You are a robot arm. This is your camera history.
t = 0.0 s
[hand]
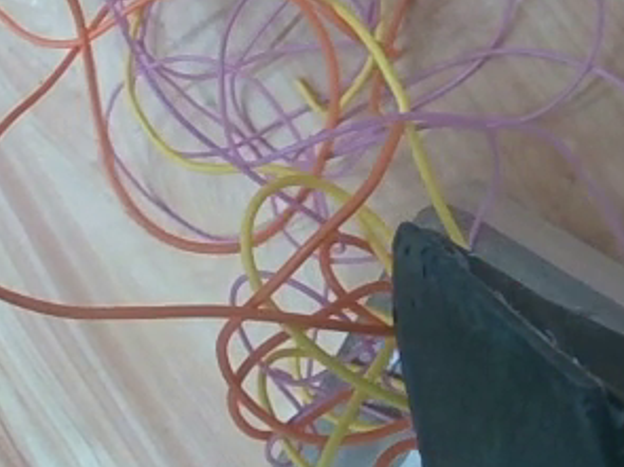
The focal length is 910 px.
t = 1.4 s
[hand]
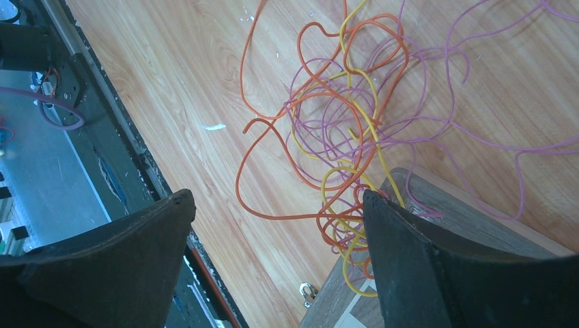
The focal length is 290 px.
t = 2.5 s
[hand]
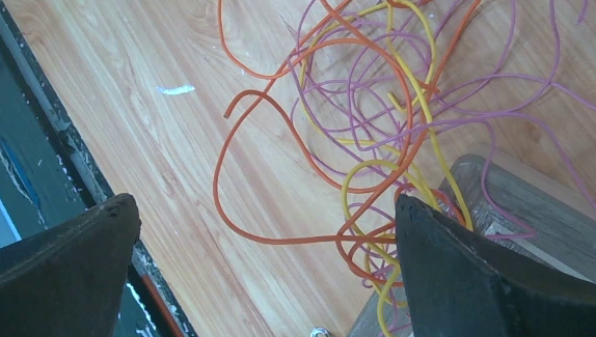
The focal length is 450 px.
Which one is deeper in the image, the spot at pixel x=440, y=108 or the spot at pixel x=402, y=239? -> Probably the spot at pixel x=440, y=108.
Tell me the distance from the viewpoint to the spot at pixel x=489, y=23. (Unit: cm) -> About 18.1 centimetres.
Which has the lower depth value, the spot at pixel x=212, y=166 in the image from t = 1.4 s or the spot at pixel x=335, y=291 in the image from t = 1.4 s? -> The spot at pixel x=335, y=291 in the image from t = 1.4 s sits closer.
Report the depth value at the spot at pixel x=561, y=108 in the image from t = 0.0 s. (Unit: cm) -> Somewhere near 19.8 centimetres.
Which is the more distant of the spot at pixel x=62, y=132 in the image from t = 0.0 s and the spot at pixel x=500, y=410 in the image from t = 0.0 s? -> The spot at pixel x=62, y=132 in the image from t = 0.0 s is the more distant one.
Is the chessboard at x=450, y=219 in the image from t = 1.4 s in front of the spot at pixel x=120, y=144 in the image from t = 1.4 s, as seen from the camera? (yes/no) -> yes
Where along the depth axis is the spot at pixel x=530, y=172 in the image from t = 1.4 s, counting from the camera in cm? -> Close to 16.1 centimetres.
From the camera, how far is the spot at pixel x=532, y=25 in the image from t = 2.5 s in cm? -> Roughly 17.4 centimetres from the viewpoint.
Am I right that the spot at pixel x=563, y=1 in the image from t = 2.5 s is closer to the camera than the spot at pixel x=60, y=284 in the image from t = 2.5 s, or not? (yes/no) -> no
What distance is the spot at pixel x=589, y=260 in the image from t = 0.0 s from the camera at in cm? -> The depth is 19.4 centimetres.
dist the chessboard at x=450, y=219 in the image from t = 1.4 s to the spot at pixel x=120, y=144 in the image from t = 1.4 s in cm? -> I'd say 39.2 centimetres.
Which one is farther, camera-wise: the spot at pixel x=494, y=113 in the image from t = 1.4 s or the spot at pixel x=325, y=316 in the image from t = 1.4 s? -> the spot at pixel x=325, y=316 in the image from t = 1.4 s
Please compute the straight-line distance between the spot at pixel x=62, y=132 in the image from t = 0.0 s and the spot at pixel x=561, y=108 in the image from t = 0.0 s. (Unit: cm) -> My estimate is 13.4 centimetres.
